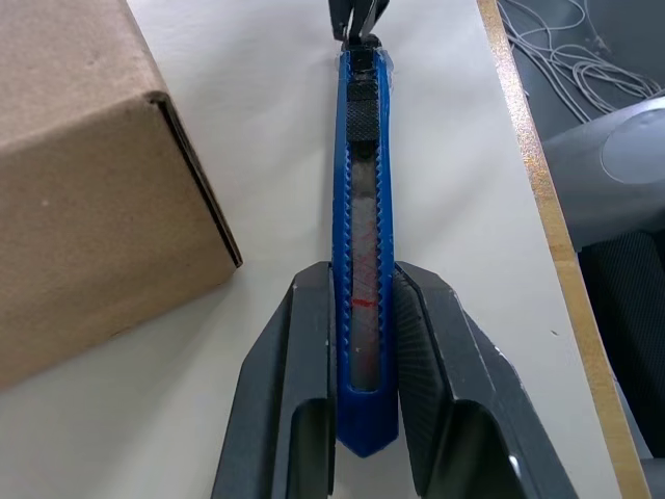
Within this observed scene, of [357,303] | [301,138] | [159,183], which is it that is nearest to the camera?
[159,183]

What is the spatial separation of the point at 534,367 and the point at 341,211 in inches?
2.49

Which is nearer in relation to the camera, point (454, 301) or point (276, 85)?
point (454, 301)

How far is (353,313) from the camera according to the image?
0.300ft

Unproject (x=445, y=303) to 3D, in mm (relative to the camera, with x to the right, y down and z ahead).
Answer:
(20, 9, 73)

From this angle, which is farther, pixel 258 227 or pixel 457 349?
pixel 258 227

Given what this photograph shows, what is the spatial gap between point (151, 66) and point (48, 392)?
89 mm

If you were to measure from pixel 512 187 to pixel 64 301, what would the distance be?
123 mm

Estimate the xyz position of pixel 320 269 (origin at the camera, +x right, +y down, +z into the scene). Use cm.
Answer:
(-0.2, 0.4, 8.8)

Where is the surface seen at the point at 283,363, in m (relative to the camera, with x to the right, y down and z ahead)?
(-0.008, 0.018, 0.065)

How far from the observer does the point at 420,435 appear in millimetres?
69

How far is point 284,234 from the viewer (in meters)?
0.12

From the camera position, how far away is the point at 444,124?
0.14 m

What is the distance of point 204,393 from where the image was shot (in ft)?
0.33

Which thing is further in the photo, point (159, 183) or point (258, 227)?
point (258, 227)

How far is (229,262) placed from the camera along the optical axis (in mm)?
98

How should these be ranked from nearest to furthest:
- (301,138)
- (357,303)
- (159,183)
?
(159,183)
(357,303)
(301,138)

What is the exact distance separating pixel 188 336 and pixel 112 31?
0.07 m

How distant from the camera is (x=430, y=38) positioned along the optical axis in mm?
160

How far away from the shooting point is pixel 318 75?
14.8 cm

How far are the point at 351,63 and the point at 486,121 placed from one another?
51 mm

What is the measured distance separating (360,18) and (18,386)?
0.468ft

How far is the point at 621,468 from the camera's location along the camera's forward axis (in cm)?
9.0
